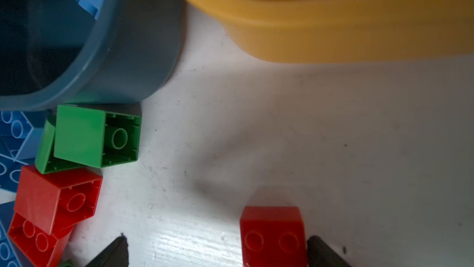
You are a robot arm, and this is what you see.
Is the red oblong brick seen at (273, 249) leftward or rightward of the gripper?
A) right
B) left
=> A)
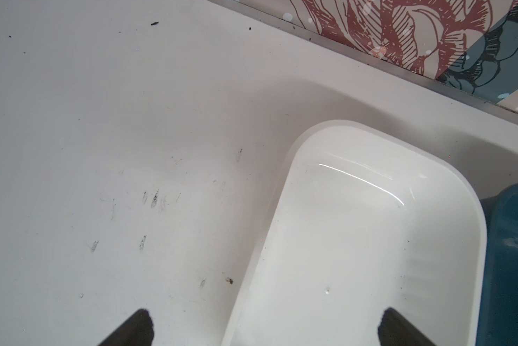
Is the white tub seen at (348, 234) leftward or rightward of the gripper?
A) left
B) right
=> B)
